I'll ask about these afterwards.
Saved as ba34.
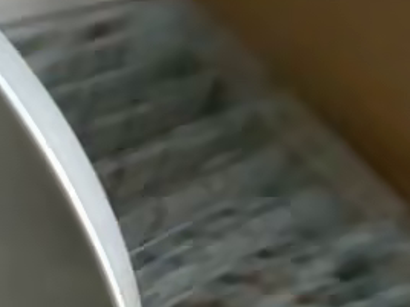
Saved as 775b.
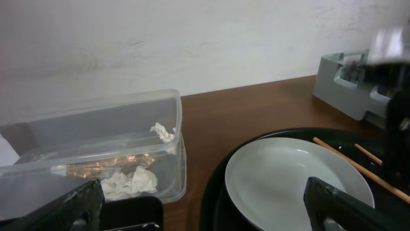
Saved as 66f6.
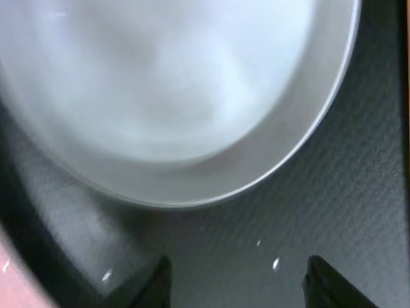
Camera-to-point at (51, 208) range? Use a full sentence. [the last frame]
From where the picture was taken, the point at (51, 208) is about 0.236m away.

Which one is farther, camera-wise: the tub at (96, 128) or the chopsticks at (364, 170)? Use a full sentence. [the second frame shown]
Checking the tub at (96, 128) against the chopsticks at (364, 170), the farther from the camera turns out to be the tub.

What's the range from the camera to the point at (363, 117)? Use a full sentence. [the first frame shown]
From where the picture was taken, the point at (363, 117) is about 0.568m away.

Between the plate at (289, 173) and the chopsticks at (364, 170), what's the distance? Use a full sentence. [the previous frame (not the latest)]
The chopsticks at (364, 170) lie at a distance from the plate at (289, 173) of about 0.109m.

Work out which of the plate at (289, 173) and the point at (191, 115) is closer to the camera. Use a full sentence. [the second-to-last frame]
Between the plate at (289, 173) and the point at (191, 115), the one closer to the camera is the plate at (289, 173).

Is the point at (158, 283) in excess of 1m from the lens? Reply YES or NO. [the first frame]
NO

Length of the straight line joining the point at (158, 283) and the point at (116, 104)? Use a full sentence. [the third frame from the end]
The distance from the point at (158, 283) to the point at (116, 104) is 0.185m.

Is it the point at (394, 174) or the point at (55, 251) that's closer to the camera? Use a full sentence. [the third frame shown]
From the camera's viewpoint, the closer of the point at (394, 174) and the point at (55, 251) is the point at (394, 174).

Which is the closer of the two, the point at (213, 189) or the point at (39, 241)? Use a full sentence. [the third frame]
The point at (213, 189) and the point at (39, 241) differ in depth, and the closer of them is the point at (213, 189).

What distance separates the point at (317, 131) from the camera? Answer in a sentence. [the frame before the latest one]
The camera's distance to the point at (317, 131) comes out to 0.391m.

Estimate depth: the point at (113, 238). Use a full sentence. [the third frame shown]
The distance between the lens and the point at (113, 238) is 0.224m.

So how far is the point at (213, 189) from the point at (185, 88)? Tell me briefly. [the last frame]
The point at (213, 189) and the point at (185, 88) are 0.057m apart.

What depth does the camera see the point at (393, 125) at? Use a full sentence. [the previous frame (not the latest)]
The distance between the lens and the point at (393, 125) is 0.185m.

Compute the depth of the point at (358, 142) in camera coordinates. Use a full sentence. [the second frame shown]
The camera sees the point at (358, 142) at a depth of 0.364m.

